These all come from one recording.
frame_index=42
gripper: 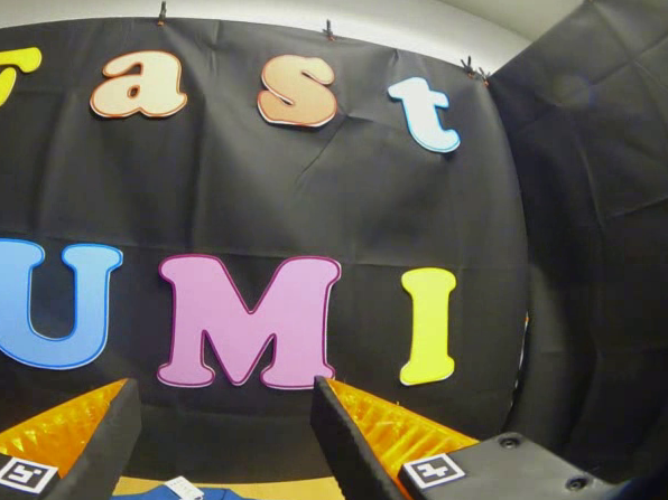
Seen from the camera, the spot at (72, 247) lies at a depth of 62 centimeters.
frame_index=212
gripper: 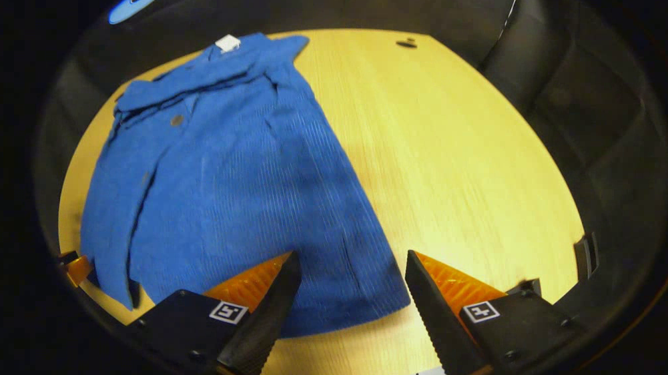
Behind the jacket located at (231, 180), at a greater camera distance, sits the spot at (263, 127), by 3 centimeters.
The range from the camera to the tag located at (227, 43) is 39 centimeters.
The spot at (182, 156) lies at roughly 21 centimeters from the camera.
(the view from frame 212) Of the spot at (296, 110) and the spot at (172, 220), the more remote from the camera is the spot at (296, 110).
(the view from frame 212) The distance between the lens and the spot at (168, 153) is 21 centimeters.
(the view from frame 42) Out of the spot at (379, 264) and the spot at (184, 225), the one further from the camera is the spot at (379, 264).
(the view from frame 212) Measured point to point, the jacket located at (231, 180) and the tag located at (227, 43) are 50 centimeters apart.
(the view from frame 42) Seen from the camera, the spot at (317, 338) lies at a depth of 80 centimeters.
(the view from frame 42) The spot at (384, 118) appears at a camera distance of 105 centimeters.
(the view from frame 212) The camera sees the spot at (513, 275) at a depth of 15 centimeters.
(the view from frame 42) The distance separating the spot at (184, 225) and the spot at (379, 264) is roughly 48 centimeters.
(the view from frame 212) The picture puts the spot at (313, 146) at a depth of 21 centimeters.
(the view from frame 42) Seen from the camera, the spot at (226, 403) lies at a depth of 71 centimeters.
